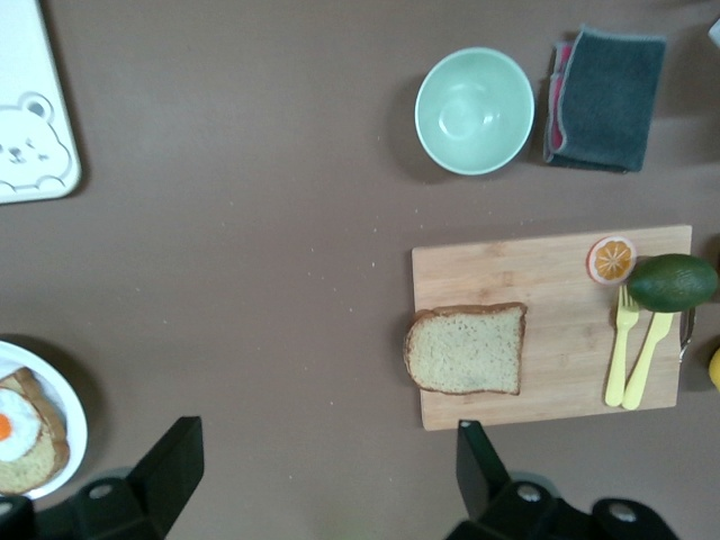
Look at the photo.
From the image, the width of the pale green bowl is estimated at 120 mm.
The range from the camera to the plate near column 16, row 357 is 514 mm.
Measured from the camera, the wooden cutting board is 516 mm away.
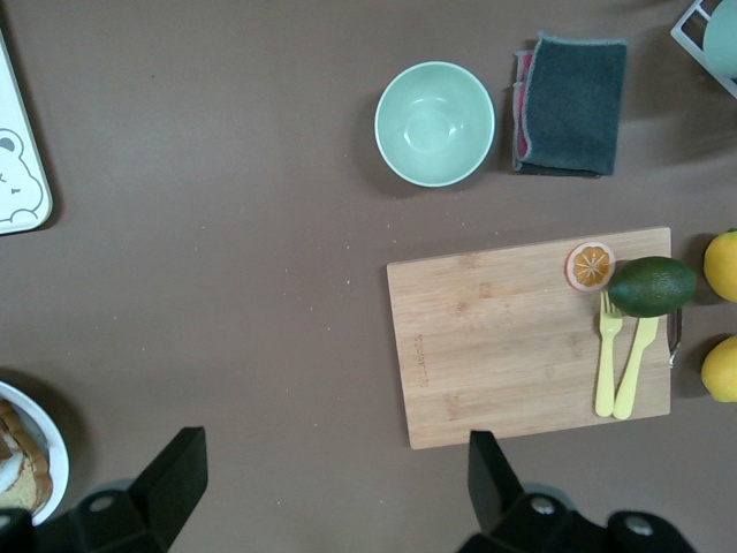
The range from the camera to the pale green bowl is 482 mm.
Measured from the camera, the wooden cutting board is 532 mm away.
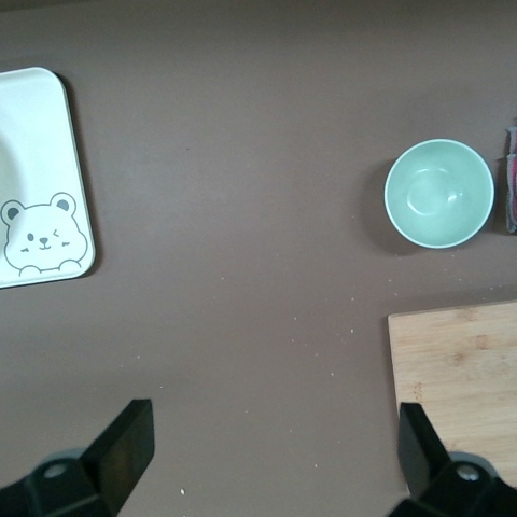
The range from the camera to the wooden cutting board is 517 mm.
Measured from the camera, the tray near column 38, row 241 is 545 mm away.
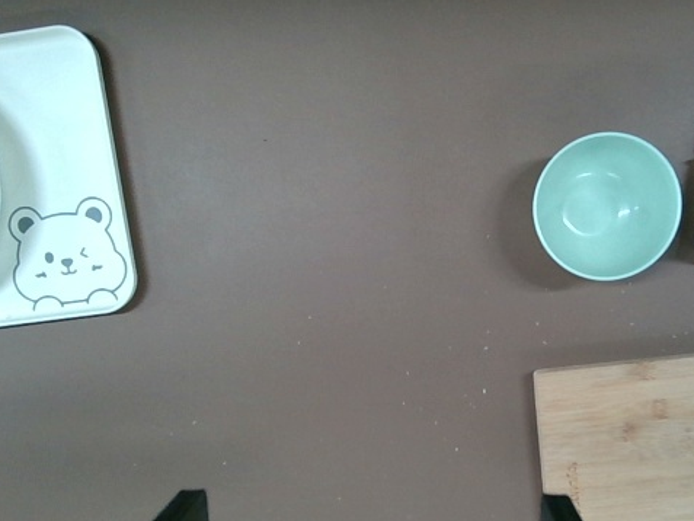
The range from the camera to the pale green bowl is 495 mm.
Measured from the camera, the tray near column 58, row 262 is 542 mm away.
